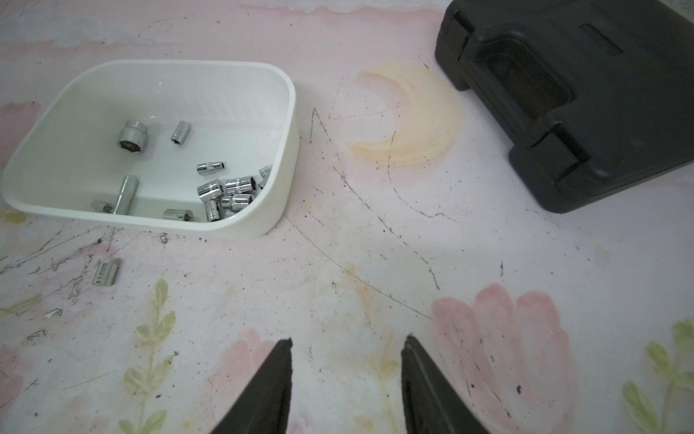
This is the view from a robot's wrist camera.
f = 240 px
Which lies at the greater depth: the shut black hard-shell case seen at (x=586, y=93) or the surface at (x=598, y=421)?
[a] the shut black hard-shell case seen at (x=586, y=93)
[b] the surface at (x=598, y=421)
a
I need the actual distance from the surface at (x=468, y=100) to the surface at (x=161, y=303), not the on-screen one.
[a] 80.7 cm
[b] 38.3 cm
b
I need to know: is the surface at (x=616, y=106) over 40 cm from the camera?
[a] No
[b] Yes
a
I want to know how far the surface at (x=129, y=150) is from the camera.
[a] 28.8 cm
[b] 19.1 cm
a
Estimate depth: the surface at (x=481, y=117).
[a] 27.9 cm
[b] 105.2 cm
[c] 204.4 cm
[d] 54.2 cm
a
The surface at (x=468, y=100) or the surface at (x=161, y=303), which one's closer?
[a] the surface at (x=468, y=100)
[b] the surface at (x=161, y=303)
b
